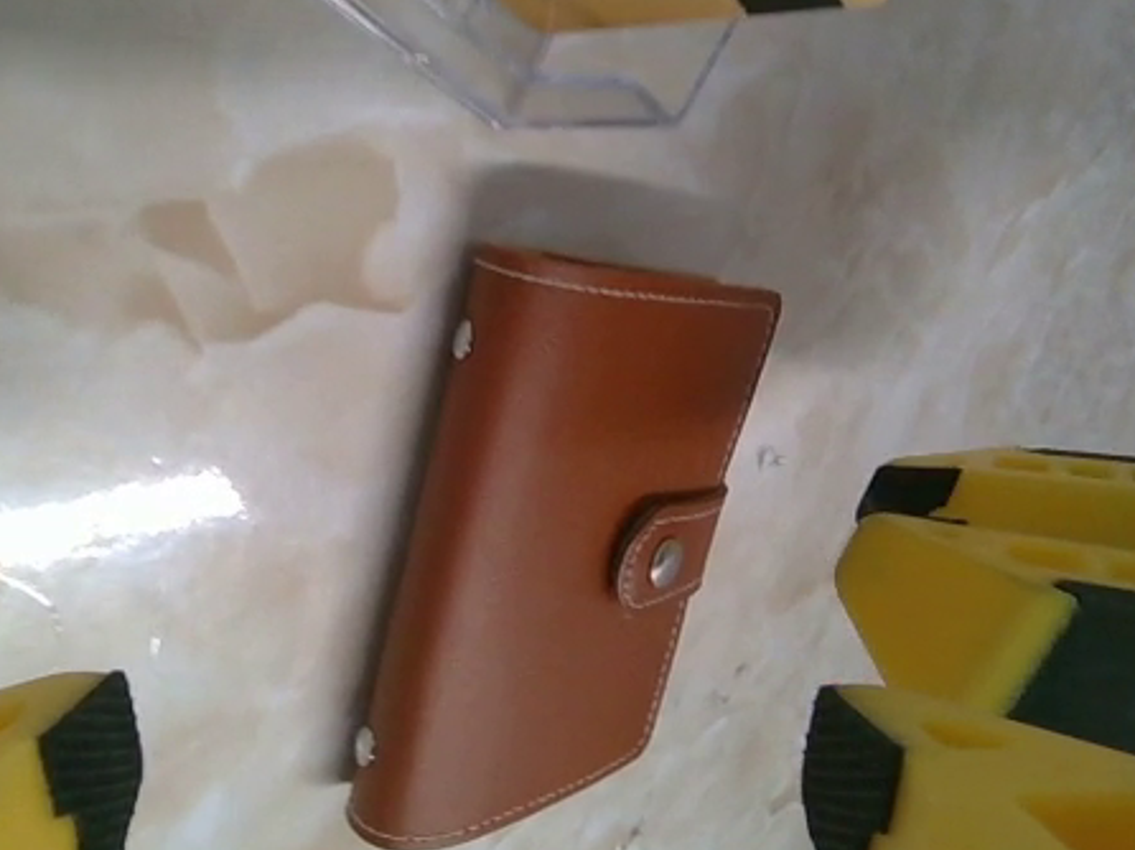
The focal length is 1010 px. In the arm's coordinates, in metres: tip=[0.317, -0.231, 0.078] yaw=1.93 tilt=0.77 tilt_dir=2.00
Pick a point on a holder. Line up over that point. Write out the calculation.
Holder: pixel (558, 558)
Where the gripper would land: (151, 484)
Error right in the image ≈ 0.061 m
Error up in the image ≈ -0.030 m
Image right, in the arm's axes = (cos(yaw), sin(yaw)) = (cos(1.93), sin(1.93)) = (-0.352, 0.936)
Image up, in the arm's axes = (-sin(yaw), cos(yaw)) = (-0.936, -0.352)
Move = error right × image right + error up × image up = 0.061 × (-0.352, 0.936) + (-0.030) × (-0.936, -0.352) = (0.007, 0.068) m
New position = tip + move = (0.317, -0.231) + (0.007, 0.068) = (0.324, -0.163) m
Distance to move = √(0.007² + 0.068²) = 0.068 m
Lined up before the move (within 0.02 m)? 0.068 ≥ 0.02, so no
